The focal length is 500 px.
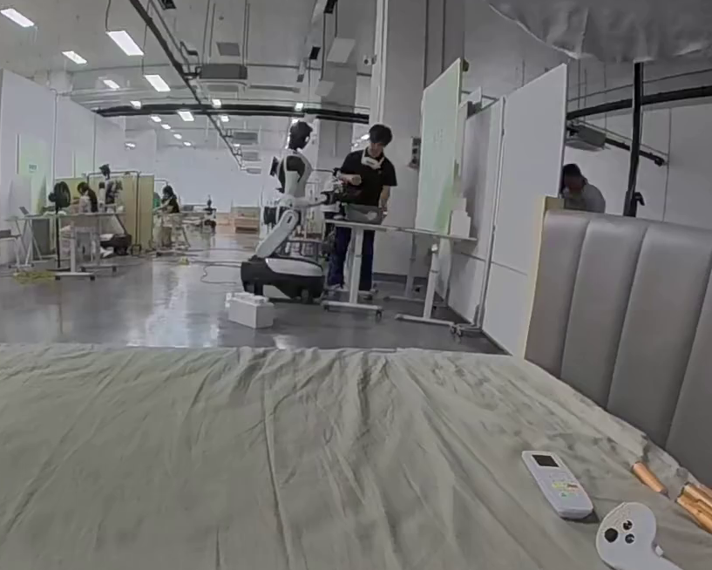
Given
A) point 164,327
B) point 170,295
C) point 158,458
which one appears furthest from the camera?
point 170,295

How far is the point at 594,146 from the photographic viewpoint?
8.681 m

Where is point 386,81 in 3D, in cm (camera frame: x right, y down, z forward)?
(43.4, -250.3, 587.7)

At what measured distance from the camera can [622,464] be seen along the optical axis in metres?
0.612

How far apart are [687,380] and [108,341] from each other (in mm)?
2982

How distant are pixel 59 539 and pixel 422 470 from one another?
0.399 m

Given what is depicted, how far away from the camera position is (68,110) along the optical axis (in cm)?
659.5

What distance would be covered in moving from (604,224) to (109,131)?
743.9cm

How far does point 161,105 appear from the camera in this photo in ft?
22.246

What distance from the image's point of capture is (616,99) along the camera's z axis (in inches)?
318.44

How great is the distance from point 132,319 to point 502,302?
260.0cm

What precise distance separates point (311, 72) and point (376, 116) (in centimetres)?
210.7

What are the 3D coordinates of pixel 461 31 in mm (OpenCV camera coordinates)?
(1428, -3308, 5970)

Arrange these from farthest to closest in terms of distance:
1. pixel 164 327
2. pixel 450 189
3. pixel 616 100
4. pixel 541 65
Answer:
pixel 616 100, pixel 541 65, pixel 450 189, pixel 164 327

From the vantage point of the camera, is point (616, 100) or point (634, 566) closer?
point (634, 566)

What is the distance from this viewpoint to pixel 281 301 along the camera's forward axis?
4.139 metres

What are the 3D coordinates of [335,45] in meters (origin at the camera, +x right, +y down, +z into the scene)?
(-0.165, -3.589, 7.002)

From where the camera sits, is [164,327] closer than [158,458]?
No

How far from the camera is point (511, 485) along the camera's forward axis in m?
0.532

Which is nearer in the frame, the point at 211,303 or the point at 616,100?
the point at 211,303

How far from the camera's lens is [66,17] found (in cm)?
595.3

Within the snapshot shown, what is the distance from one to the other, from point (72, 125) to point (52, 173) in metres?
0.795

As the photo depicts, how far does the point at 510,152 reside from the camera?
3302 millimetres
